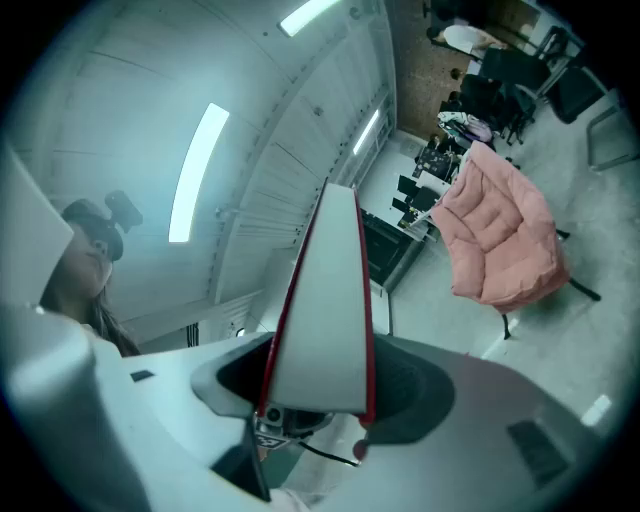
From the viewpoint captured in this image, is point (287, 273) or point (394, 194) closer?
point (287, 273)

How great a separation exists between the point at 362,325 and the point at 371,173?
16.527ft

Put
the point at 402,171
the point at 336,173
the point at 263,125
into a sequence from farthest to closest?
the point at 402,171 > the point at 336,173 > the point at 263,125

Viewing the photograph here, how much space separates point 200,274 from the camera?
1741mm

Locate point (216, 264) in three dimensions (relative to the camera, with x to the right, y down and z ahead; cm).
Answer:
(-148.0, 8.4, 187.7)

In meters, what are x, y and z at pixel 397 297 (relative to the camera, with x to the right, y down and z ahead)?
(1.822, 0.935, 3.334)

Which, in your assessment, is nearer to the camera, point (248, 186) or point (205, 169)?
point (205, 169)

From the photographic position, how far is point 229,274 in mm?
2232

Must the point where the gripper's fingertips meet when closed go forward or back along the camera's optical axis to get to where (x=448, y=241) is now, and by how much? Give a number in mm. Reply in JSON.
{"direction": "forward", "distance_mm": 698}

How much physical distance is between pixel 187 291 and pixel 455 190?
2.99 m

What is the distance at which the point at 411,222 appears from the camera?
104.57 inches

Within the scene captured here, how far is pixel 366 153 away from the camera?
3.49 metres

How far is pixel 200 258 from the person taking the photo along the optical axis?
163.4cm

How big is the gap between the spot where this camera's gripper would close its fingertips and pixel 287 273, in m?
2.86

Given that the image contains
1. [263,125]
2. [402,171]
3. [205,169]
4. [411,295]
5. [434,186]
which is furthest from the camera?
[402,171]

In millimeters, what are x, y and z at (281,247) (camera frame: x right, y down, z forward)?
(-859, -237, 3174)

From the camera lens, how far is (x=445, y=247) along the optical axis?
2.33 meters

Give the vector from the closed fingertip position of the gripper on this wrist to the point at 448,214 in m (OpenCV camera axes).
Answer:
(0.872, -0.354, 0.720)

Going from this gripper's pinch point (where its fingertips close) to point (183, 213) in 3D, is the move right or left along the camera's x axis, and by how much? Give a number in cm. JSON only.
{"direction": "left", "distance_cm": 111.4}

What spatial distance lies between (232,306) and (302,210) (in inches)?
94.41

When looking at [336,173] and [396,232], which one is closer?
[336,173]

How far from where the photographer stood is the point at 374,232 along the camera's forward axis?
14.631 ft

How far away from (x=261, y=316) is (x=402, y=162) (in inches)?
223.10

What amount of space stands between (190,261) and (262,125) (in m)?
1.83

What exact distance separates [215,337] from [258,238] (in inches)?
93.53

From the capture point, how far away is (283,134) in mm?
1609

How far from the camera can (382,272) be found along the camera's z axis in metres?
4.46
